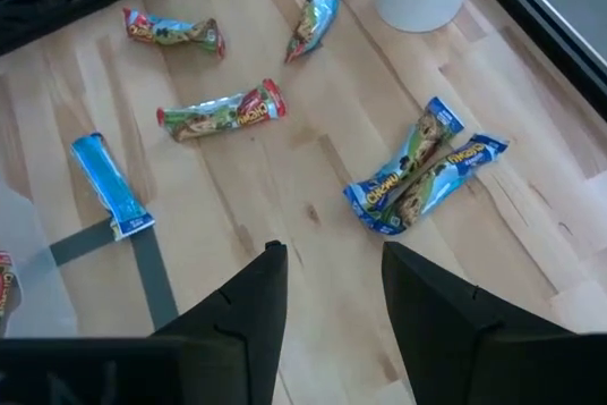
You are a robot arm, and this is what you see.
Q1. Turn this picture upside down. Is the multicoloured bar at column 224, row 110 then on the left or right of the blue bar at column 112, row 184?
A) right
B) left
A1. B) left

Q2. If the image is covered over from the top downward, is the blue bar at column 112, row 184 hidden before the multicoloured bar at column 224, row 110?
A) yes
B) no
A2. B) no

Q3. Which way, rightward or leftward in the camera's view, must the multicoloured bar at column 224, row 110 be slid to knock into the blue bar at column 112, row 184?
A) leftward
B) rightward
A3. A) leftward

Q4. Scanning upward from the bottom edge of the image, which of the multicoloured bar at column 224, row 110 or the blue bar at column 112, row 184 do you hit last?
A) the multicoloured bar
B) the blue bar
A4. A) the multicoloured bar

